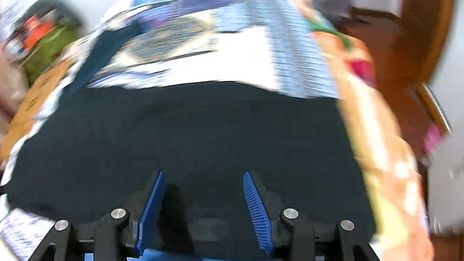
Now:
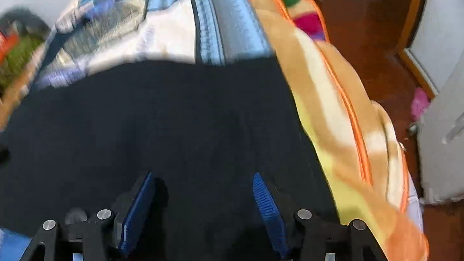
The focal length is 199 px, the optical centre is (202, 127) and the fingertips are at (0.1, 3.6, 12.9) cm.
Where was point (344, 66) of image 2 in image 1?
[385, 107]
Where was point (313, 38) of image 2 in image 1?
[364, 82]
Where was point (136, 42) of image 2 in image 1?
[212, 59]
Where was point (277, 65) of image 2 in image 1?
[340, 104]
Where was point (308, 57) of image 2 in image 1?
[362, 99]
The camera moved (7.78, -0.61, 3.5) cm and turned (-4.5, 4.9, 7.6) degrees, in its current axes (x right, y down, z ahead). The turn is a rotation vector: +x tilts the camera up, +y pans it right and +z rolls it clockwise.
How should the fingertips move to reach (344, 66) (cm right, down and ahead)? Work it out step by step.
Match in image 1: (385, 107)
Lens distortion: too large to triangulate
Estimated depth ≈ 18.3 cm
Right of the camera ≈ 16.8 cm
Down from the camera ≈ -7.3 cm
From the fingertips = (right, down, depth) - fingertips = (16.8, -7.3, 18.3) - (0.1, 3.6, 12.9) = (16.7, -10.9, 5.4) cm
Between the fingers? no
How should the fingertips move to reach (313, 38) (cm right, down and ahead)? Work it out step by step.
Match in image 1: (364, 82)
Lens distortion: too large to triangulate
Estimated depth ≈ 23.5 cm
Right of the camera ≈ 16.0 cm
Down from the camera ≈ -12.9 cm
From the fingertips = (right, down, depth) - fingertips = (16.0, -12.9, 23.5) - (0.1, 3.6, 12.9) = (15.9, -16.5, 10.6) cm
Between the fingers? no
